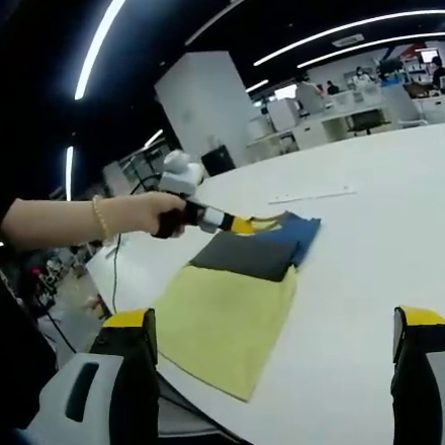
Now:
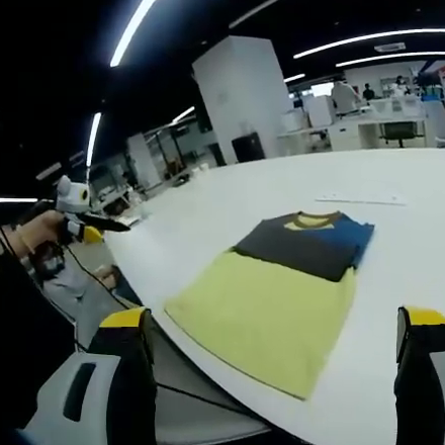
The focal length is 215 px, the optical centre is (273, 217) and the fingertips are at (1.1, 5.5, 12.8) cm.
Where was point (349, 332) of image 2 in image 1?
[288, 331]
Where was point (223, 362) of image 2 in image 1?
[180, 370]
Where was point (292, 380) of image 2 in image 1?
[236, 383]
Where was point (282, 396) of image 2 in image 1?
[228, 399]
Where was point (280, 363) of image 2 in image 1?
[226, 366]
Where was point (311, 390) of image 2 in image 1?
[252, 392]
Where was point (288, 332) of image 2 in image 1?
[232, 335]
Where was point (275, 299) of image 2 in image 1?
[222, 305]
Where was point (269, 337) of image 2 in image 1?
[217, 342]
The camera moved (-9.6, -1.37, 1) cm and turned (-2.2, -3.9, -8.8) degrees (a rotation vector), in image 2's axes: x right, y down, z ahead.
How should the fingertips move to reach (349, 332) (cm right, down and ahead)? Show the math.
Same point in image 1: (288, 331)
Lens distortion: too large to triangulate
Depth by eye ≈ 27.0 cm
Right of the camera ≈ 11.2 cm
Down from the camera ≈ 17.0 cm
From the fingertips = (right, down, depth) − fingertips = (11.2, 17.0, 27.0) − (1.1, 5.5, 12.8) = (10.1, 11.5, 14.2) cm
If I closed now, would that point be between the fingertips? no
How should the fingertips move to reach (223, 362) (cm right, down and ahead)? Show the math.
Same point in image 1: (180, 370)
Lens distortion: too large to triangulate
Depth by eye ≈ 27.8 cm
Right of the camera ≈ -8.1 cm
Down from the camera ≈ 23.1 cm
From the fingertips = (right, down, depth) − fingertips = (-8.1, 23.1, 27.8) − (1.1, 5.5, 12.8) = (-9.2, 17.6, 15.0) cm
If I closed now, would that point be between the fingertips? no
